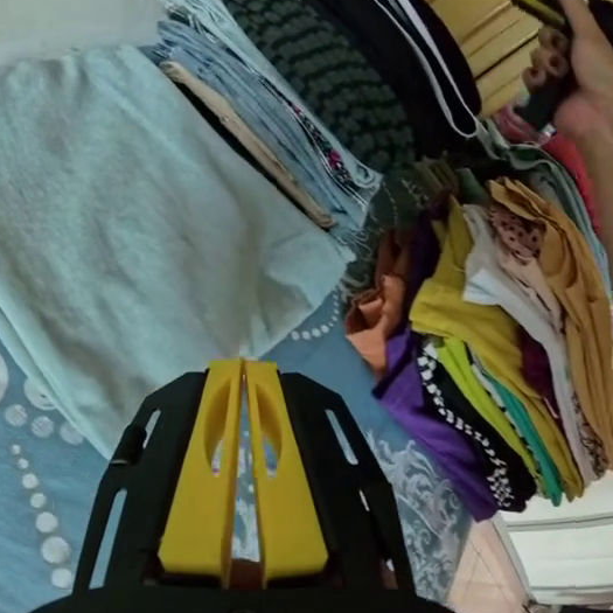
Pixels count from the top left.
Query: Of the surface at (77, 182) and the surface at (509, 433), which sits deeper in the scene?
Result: The surface at (509, 433)
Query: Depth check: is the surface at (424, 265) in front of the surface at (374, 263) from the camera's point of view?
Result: Yes
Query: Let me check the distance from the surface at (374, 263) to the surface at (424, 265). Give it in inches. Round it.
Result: About 5 in
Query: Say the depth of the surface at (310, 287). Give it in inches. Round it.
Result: About 23 in
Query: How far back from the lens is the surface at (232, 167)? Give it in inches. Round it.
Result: About 20 in
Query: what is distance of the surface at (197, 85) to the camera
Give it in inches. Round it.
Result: About 22 in
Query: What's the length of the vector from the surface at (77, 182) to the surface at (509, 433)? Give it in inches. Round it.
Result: About 32 in
